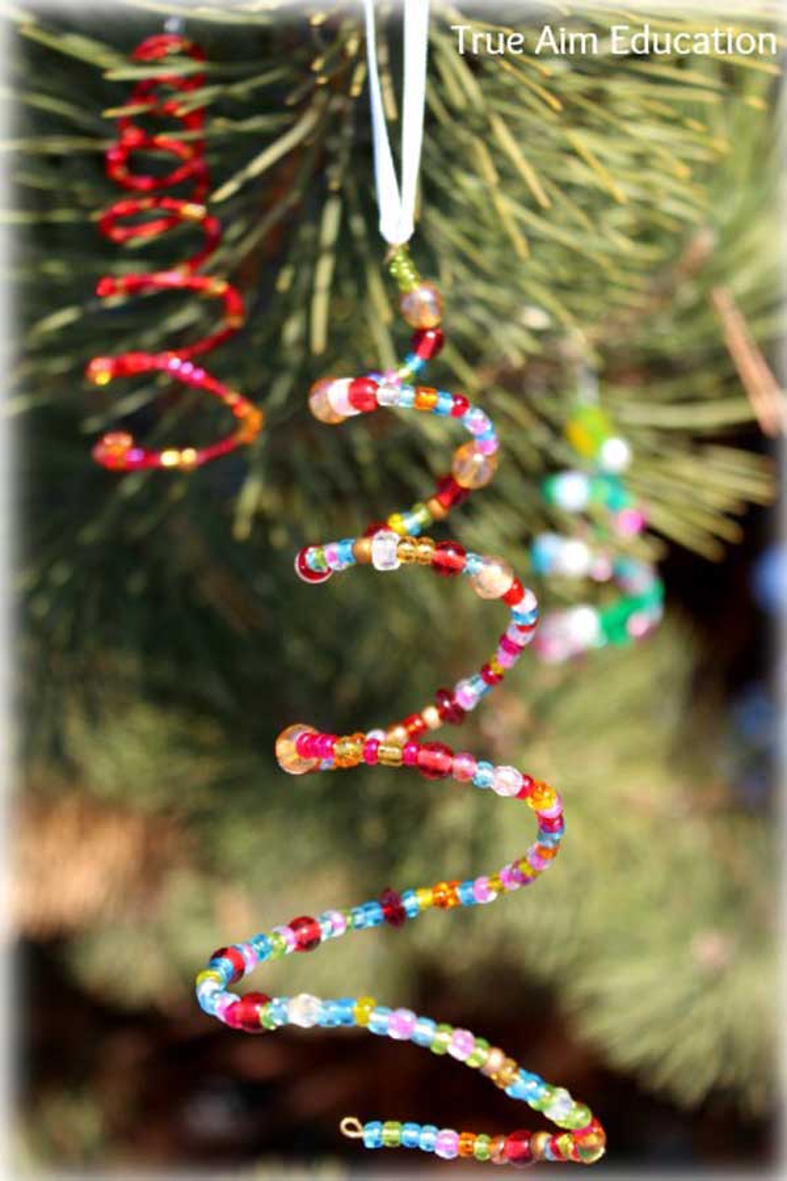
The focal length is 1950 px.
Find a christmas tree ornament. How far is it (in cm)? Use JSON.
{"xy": [177, 277], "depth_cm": 37.0}
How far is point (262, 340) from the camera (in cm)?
40.1
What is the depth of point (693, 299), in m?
0.46
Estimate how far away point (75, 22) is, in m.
0.38
